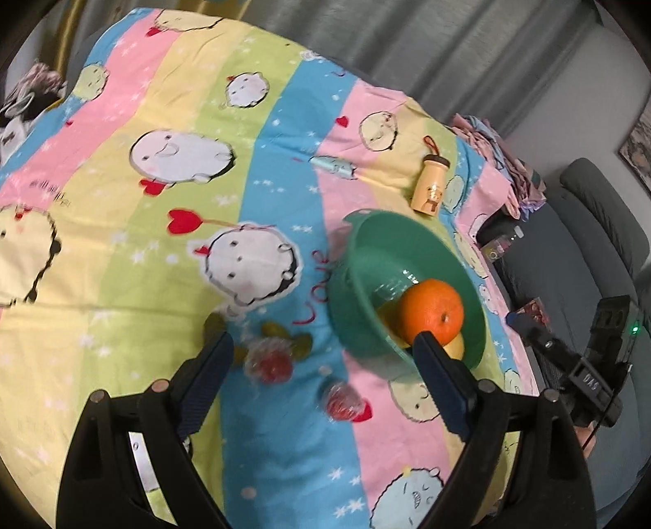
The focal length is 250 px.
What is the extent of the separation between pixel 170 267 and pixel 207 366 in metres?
0.164

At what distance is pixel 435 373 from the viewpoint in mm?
83

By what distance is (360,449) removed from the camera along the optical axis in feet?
0.597

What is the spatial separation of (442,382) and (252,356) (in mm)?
138

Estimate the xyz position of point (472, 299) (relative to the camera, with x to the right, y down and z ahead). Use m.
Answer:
(0.196, 0.047, 0.293)

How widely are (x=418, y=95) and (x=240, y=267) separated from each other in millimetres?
1062

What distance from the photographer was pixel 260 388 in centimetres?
18.4

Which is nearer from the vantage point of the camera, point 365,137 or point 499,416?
point 499,416

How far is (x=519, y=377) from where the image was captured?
389 millimetres

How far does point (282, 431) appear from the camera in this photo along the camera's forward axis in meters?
0.168

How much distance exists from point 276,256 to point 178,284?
0.372ft

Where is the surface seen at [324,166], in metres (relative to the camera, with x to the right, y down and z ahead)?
(-0.003, -0.196, 0.479)

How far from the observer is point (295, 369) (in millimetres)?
208

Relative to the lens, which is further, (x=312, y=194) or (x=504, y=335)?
(x=504, y=335)

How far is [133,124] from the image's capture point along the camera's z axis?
0.279 meters

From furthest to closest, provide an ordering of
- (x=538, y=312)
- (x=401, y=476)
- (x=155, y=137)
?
(x=538, y=312)
(x=155, y=137)
(x=401, y=476)

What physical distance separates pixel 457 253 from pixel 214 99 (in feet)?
2.015

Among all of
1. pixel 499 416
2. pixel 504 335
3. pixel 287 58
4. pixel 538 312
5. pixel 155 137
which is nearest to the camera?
pixel 499 416

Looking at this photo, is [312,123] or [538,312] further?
[538,312]

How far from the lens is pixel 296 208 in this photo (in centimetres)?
34.6

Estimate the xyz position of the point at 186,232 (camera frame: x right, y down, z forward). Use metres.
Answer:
(-0.147, -0.034, 0.236)

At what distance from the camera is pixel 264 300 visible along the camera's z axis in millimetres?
238

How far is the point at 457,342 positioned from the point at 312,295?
162 millimetres
